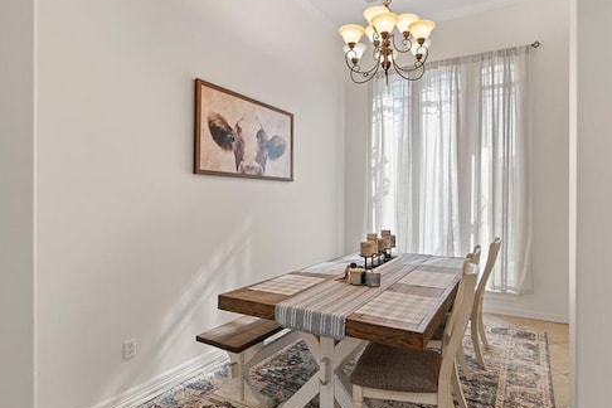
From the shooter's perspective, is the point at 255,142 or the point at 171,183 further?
the point at 255,142

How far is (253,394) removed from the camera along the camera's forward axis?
2.14 m

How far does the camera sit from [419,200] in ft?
12.9

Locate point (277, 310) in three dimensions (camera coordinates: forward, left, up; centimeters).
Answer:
(172, 12, -50)

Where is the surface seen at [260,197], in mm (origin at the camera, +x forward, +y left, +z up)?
(3222, 397, 68)

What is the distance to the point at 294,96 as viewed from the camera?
364 centimetres

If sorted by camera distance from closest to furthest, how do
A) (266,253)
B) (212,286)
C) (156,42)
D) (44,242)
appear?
(44,242) < (156,42) < (212,286) < (266,253)

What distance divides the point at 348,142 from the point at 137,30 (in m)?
2.78

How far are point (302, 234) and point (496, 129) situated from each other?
2.32 meters

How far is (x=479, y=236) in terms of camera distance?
3570 mm

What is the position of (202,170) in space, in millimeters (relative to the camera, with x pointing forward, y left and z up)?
(2642, 741, 249)

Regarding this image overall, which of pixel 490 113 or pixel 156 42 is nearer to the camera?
pixel 156 42

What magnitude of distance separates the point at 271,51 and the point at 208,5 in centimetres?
75

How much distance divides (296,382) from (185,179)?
158 centimetres

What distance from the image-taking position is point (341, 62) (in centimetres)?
447

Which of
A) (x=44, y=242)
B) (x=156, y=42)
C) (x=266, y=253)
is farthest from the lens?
(x=266, y=253)

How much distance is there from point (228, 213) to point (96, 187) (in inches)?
39.5

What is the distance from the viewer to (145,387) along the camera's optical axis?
7.68 feet

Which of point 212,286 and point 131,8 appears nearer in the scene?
point 131,8

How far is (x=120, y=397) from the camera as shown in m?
2.23

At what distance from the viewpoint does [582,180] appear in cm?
151

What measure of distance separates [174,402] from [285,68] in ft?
9.47

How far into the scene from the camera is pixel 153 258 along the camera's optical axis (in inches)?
94.8
